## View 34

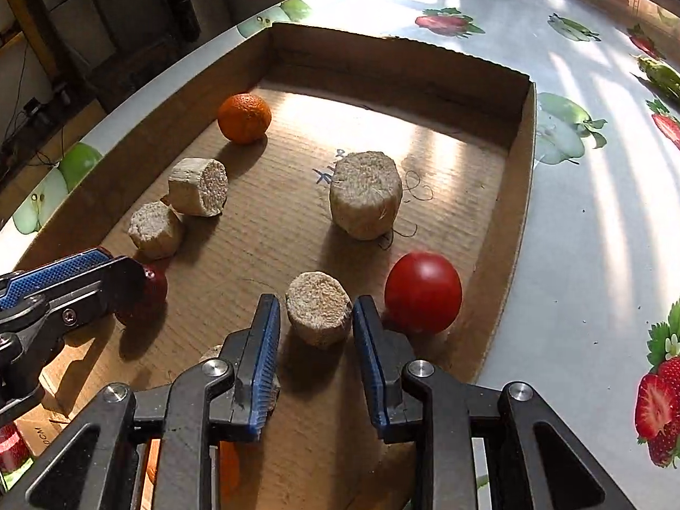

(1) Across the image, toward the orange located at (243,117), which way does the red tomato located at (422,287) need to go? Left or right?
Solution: Left.
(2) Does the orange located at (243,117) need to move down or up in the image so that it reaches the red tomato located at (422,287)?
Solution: Down.
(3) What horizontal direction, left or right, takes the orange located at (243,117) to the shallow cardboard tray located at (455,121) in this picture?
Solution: Right.
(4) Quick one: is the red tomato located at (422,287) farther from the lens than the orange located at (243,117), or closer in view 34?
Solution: Closer.
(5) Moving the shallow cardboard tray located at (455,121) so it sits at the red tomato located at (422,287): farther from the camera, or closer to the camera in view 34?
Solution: Closer.
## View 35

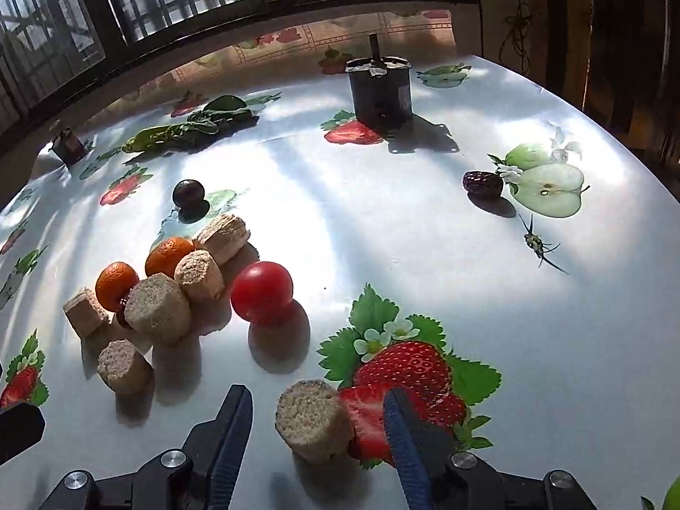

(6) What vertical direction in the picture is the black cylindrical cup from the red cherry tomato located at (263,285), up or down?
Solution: Up.
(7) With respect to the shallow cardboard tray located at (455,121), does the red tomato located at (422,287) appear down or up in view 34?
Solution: Down.
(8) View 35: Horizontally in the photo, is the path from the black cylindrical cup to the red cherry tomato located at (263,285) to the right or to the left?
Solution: Left.
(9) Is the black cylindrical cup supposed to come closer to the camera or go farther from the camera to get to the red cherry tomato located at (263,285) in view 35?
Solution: Closer.
